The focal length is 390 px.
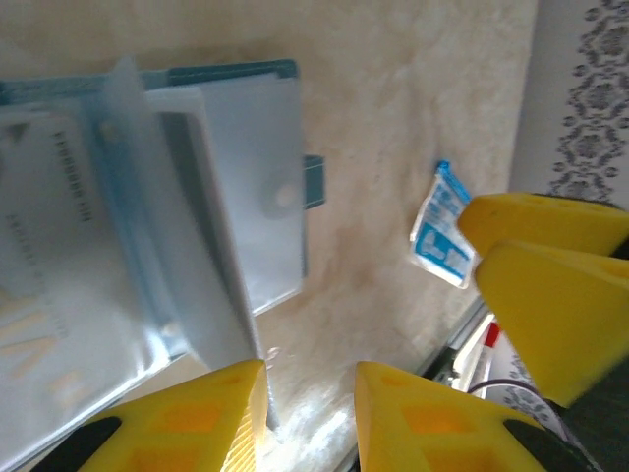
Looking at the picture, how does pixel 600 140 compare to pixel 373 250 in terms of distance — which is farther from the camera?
pixel 600 140

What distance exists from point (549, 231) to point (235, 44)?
139mm

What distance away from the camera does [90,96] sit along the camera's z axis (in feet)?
0.33

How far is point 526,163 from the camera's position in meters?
0.53

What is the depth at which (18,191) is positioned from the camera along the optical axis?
94 mm

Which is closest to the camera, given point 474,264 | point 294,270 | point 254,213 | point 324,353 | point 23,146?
point 23,146

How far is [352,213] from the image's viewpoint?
0.23m

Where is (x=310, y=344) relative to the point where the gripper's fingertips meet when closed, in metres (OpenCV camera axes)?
(0.000, 0.028, 0.134)

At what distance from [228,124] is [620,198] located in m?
0.54

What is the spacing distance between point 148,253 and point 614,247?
0.556 feet

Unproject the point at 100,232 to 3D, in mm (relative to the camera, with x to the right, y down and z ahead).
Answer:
(-60, -2, 111)

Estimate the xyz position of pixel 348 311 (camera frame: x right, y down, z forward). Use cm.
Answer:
(2.6, 4.7, 25.3)

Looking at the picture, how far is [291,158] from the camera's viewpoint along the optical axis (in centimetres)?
15.8

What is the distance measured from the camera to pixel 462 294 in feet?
1.46

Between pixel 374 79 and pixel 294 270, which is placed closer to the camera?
pixel 294 270

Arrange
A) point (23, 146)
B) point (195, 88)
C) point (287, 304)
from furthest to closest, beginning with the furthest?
point (287, 304)
point (195, 88)
point (23, 146)

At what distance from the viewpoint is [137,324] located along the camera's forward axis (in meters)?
0.13

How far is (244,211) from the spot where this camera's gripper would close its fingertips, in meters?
0.07

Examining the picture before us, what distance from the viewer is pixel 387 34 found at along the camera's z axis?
0.22m

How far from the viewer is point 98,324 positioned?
0.12 m

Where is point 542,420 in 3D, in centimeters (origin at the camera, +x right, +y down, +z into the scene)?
(38.4, 29.7, 62.7)

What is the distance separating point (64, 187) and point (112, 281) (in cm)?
3.2

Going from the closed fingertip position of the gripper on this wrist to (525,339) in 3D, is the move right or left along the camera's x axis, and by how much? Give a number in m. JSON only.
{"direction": "right", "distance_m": 0.055}

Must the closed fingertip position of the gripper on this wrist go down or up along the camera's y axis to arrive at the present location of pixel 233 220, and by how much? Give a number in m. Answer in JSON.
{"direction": "up", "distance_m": 0.041}

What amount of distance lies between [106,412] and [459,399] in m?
0.06

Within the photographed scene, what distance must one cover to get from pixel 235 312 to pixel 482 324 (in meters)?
0.52

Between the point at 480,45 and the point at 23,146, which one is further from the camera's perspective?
the point at 480,45
